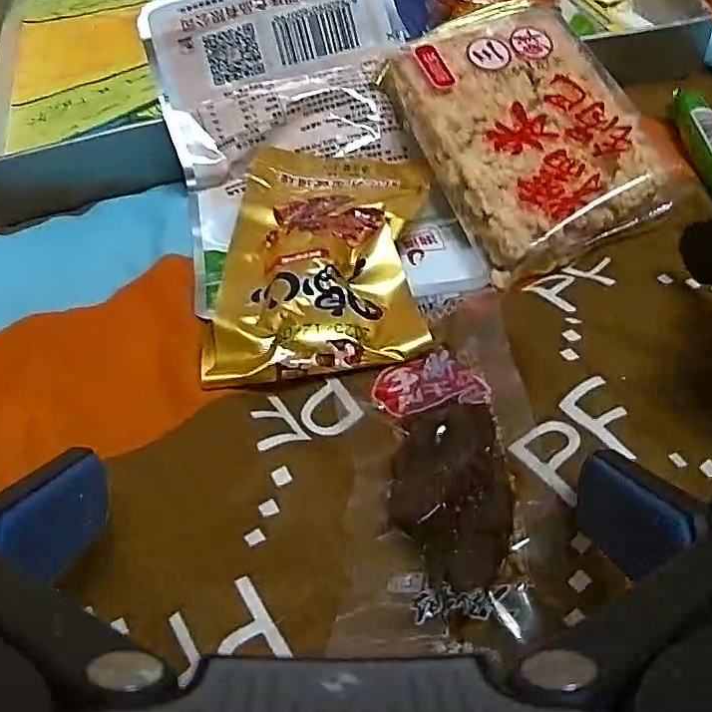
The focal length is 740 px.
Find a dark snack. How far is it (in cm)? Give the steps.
Position in the image: (451, 496)
Opposite edges: (388, 497), (513, 497)
Size in the image = 513 − 388 = 125 px
Physical size ≈ 2.9 cm
Depth = focal length × physical size / size in the image = 740 × 2.9 / 125 = 17.2 cm
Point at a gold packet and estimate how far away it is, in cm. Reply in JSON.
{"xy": [313, 297], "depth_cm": 20.9}
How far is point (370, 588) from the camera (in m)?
0.145
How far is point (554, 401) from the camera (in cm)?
17.9
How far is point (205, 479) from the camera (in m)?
0.175
